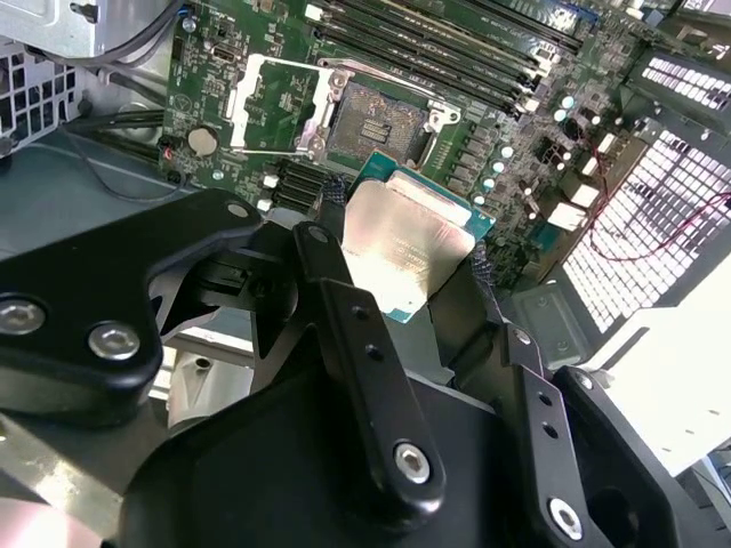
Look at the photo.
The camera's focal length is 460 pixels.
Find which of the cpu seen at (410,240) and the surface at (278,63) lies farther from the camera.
the surface at (278,63)
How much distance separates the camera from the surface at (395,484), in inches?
2.3in
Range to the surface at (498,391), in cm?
9.9cm
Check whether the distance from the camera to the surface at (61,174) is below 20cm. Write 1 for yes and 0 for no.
0
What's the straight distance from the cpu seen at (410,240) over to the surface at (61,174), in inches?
11.0in
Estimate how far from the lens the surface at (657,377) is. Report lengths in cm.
46.3cm
